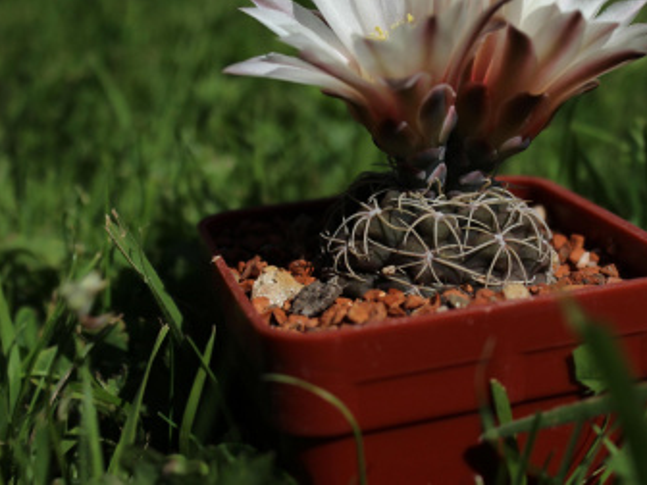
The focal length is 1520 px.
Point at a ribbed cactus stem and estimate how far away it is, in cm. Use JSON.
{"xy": [438, 237], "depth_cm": 23.4}
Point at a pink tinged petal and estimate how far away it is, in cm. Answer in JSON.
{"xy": [303, 31], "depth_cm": 23.0}
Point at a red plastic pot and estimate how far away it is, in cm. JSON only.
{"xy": [455, 355], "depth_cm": 21.4}
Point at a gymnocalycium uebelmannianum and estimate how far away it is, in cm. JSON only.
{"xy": [445, 89], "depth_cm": 22.4}
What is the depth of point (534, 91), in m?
0.23
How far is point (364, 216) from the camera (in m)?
0.24
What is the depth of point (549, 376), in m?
0.22
